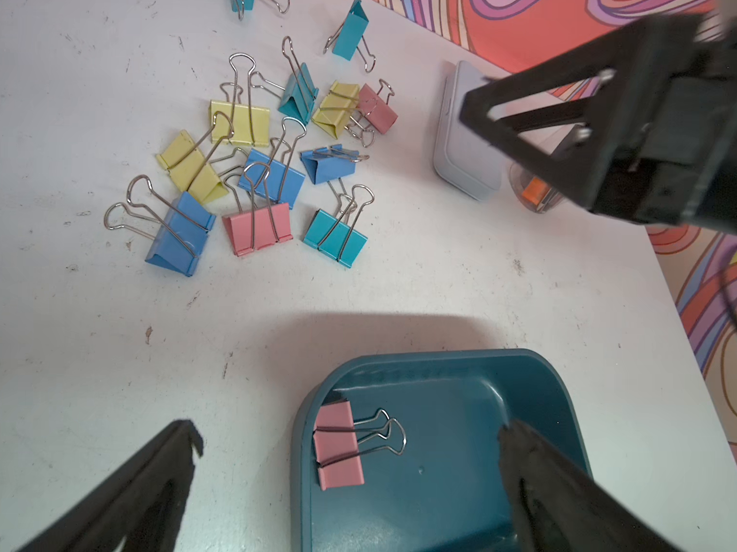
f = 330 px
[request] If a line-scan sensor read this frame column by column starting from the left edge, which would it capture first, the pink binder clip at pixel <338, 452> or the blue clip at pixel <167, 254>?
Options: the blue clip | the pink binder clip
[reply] the blue clip
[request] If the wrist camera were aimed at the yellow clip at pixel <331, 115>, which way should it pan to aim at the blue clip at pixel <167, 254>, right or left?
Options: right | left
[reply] left
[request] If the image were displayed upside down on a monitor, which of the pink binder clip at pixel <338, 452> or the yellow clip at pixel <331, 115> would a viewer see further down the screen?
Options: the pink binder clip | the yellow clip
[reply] the yellow clip
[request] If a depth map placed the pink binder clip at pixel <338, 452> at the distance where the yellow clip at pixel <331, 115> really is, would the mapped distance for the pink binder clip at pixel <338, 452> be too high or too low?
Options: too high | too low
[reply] too high
